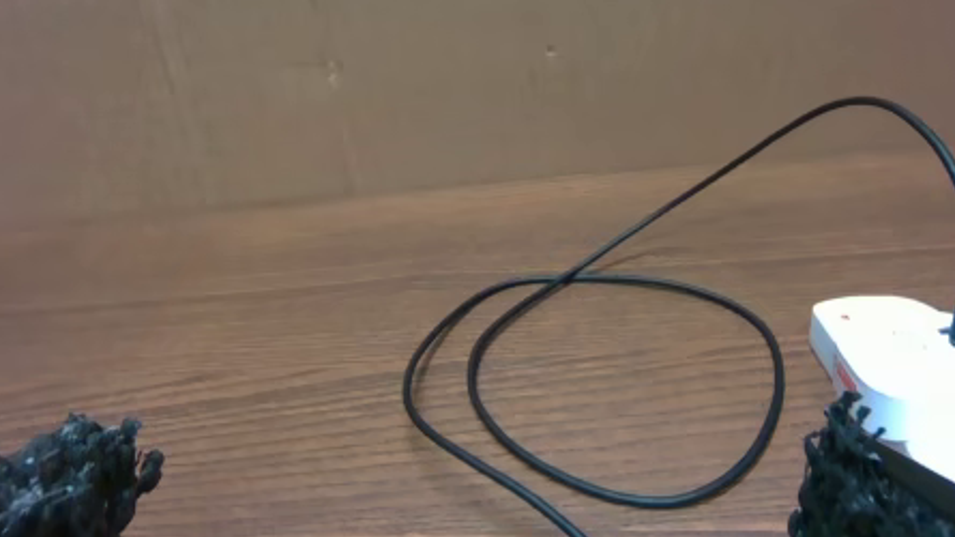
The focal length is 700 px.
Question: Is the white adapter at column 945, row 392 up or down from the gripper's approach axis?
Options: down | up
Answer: down

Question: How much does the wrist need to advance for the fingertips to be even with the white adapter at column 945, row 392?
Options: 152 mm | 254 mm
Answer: 152 mm

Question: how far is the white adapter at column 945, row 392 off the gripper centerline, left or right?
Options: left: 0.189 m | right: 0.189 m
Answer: right: 0.189 m

